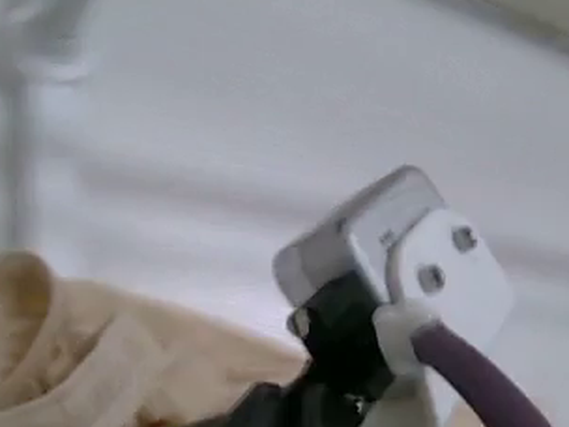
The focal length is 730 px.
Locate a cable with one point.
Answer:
[504,412]

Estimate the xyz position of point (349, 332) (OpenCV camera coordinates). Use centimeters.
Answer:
(1.3, 2.4, 14.5)

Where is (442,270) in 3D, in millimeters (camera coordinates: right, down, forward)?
(34, 12, 156)

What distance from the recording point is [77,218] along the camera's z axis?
45.5 cm

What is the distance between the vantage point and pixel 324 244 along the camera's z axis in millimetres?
149

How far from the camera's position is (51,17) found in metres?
0.47

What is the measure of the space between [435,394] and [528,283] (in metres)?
0.52

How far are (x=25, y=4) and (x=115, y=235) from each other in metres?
0.17

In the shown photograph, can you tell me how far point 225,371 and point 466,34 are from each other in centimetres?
40.4

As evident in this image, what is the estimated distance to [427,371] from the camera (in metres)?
0.14

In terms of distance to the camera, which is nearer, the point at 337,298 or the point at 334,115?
the point at 337,298

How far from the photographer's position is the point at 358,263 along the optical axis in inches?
5.68

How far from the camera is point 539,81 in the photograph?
0.72 m

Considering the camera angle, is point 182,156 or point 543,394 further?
point 543,394

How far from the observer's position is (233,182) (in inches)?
20.92

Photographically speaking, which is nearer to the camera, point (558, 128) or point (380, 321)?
point (380, 321)

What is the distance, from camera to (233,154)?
54.0 centimetres

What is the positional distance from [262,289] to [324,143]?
0.13 metres
